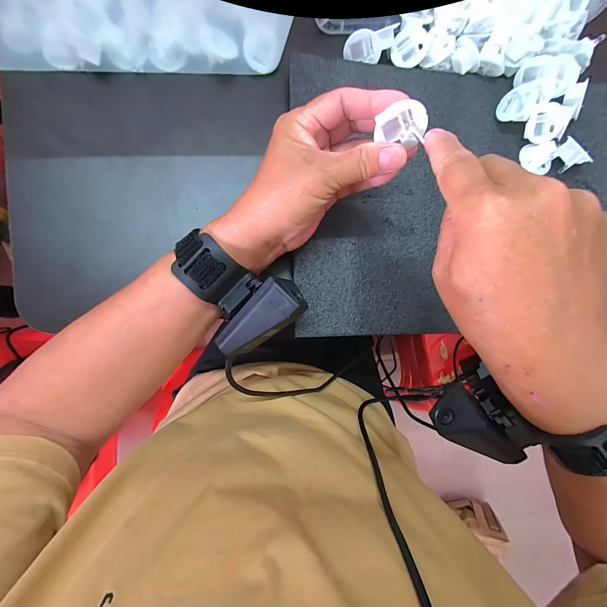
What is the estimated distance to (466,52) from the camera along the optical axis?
286 millimetres

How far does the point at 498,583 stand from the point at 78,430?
301mm

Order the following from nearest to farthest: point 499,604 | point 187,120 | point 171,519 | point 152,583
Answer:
point 152,583
point 171,519
point 499,604
point 187,120

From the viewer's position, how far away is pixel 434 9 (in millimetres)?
279

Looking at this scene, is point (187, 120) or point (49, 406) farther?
point (187, 120)

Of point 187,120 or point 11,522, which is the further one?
point 187,120

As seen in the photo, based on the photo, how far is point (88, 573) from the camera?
0.448 feet

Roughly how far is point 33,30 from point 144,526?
0.379 metres

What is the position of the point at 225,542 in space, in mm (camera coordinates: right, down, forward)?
(-43, 132, 168)

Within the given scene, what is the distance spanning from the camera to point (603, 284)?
0.478 ft

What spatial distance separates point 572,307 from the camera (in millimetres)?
138

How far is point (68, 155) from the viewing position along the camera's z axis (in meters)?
0.258

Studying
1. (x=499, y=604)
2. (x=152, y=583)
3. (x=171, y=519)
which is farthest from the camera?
(x=499, y=604)

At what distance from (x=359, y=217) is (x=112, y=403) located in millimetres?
247

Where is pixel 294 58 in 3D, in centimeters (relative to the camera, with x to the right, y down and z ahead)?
(-0.8, -21.4, 26.6)

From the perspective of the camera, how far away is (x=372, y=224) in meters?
0.280

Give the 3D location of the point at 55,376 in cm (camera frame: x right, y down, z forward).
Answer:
(-16.1, 4.8, 19.8)

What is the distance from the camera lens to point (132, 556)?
14.7cm

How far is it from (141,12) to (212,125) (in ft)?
0.322

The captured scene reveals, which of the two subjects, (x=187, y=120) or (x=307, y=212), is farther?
(x=187, y=120)

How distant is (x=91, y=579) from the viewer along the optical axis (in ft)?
0.436

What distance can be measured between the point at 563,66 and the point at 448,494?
1156mm
